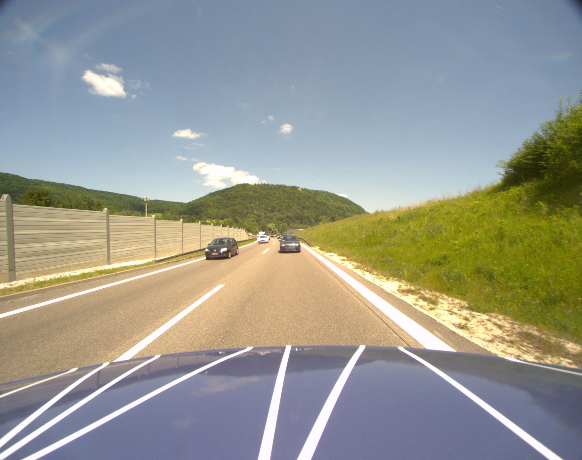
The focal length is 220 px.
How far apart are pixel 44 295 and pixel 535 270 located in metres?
13.9

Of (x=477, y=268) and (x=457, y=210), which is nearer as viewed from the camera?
(x=477, y=268)

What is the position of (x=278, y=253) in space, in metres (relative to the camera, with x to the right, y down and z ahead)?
(-1.11, 2.01, 18.59)

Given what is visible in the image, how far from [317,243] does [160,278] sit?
21991 mm

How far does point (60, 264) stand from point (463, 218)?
19574mm

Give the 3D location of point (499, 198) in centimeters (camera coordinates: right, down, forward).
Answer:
(1227, -181, 1301)

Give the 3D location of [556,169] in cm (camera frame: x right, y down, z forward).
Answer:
(1325, -300, 1114)

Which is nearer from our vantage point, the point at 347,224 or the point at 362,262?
the point at 362,262

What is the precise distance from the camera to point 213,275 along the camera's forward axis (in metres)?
9.33

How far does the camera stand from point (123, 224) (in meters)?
12.8

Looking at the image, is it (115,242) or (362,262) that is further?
(115,242)

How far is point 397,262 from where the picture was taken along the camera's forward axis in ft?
33.9

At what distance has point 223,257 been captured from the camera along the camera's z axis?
47.2ft

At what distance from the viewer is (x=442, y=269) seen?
310 inches

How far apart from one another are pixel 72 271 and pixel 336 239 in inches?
917

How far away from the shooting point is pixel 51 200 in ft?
94.5

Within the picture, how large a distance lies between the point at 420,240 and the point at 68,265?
1776cm

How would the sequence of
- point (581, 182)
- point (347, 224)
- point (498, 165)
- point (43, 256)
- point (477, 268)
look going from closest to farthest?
point (477, 268) < point (43, 256) < point (581, 182) < point (498, 165) < point (347, 224)

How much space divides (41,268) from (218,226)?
21.1 metres

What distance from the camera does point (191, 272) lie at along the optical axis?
10.4 m

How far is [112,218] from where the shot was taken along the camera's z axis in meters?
11.9

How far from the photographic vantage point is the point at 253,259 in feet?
48.1

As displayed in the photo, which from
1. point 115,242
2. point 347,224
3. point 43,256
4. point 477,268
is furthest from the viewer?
point 347,224
